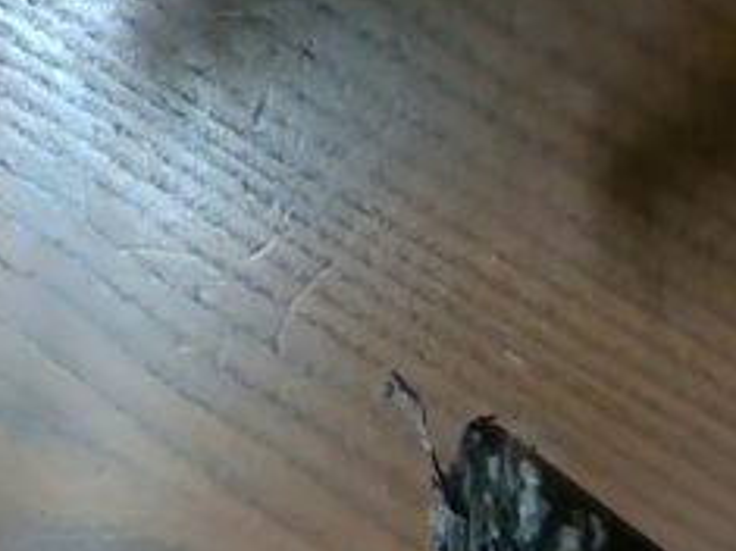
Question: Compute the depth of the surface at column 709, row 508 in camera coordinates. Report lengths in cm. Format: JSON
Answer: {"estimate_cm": 14.2}

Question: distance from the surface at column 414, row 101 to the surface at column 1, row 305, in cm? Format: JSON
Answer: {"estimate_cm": 6.7}

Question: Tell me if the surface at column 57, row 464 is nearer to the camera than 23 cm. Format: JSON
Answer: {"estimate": true}

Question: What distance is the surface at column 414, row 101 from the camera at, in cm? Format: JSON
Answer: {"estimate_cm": 10.8}

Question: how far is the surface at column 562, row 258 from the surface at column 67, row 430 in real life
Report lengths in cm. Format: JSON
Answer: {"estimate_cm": 7.9}

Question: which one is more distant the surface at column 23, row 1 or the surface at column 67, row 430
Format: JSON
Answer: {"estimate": "surface at column 67, row 430"}

